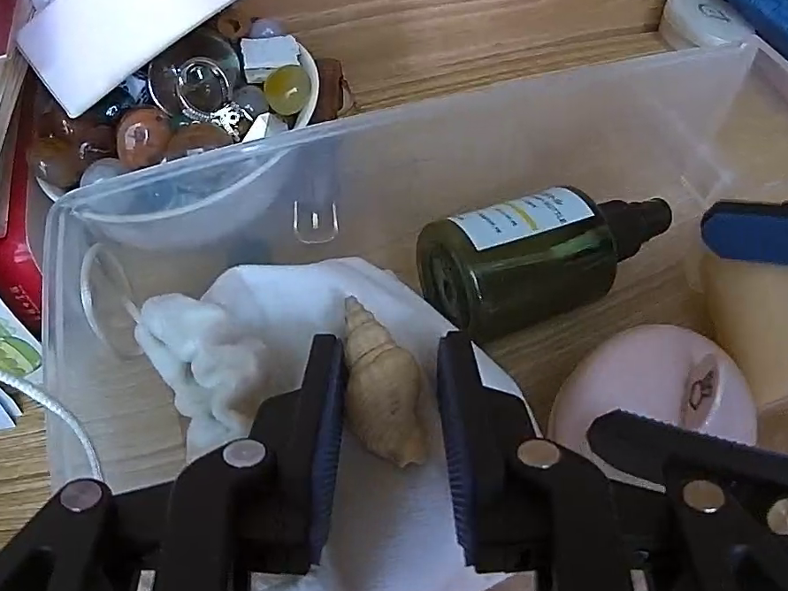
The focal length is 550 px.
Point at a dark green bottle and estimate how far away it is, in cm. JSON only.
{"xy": [524, 253], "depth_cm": 15.3}
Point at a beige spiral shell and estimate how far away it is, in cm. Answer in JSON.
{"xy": [382, 386], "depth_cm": 11.0}
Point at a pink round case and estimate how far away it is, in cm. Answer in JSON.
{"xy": [652, 395], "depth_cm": 12.1}
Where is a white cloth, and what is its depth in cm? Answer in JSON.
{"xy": [271, 315], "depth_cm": 12.6}
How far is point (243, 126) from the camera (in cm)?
16.6
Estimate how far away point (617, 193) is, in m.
0.214
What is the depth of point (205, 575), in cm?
5.2
